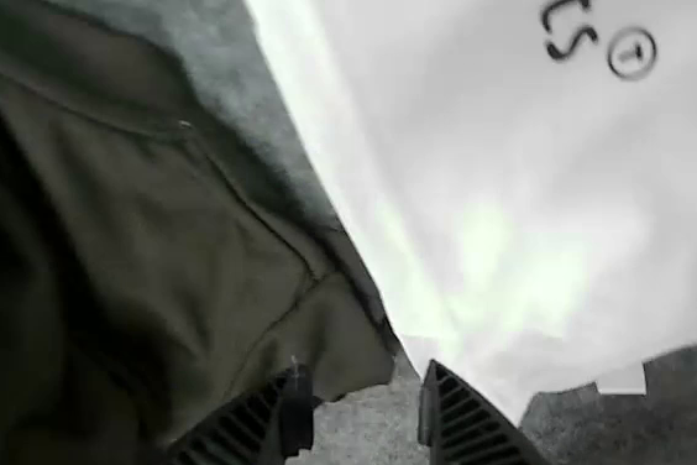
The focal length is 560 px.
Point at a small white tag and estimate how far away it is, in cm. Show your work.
Position in the image: (624, 380)
Edge pixels: (598, 379), (645, 379)
Span in pixels = 645 − 598 = 47 px
Actual span ≈ 1.5 cm
Depth = focal length × actual span ÷ span in pixels = 560 × 1.5 ÷ 47 = 17.9 cm
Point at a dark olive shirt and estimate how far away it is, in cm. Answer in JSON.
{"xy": [110, 243], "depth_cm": 16.2}
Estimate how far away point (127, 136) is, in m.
0.15
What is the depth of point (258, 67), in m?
0.16
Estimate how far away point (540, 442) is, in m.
0.20
